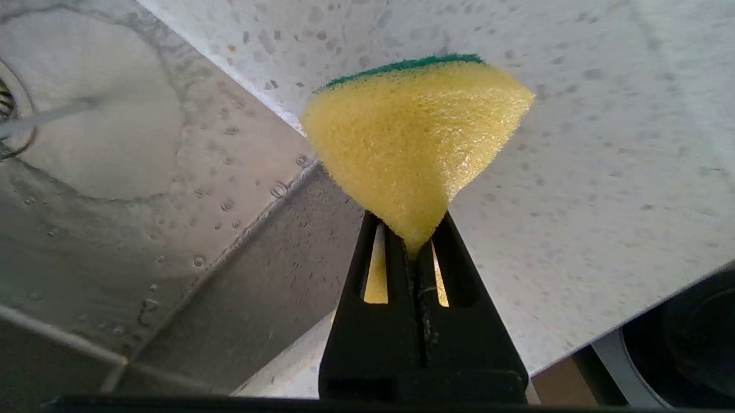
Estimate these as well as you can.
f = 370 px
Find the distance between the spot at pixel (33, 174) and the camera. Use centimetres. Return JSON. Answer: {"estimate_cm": 35.9}
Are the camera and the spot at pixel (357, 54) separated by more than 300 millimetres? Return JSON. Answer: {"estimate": false}
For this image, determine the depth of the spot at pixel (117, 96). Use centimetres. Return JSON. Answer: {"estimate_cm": 32.6}
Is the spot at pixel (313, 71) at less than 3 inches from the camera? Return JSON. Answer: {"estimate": false}
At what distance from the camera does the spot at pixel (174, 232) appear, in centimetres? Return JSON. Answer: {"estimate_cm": 37.3}
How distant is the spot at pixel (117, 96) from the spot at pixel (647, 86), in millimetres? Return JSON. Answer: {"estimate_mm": 379}
